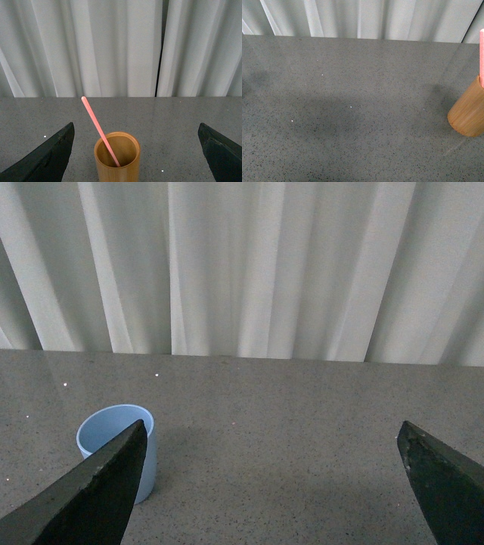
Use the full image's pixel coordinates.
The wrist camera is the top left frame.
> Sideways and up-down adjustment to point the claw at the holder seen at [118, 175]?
left 1.3 centimeters; down 16.6 centimeters
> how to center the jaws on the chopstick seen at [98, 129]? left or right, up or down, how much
left 4.9 centimeters; down 12.7 centimeters
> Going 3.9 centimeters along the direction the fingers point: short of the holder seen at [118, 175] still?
yes
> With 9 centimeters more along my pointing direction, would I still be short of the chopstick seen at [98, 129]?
yes
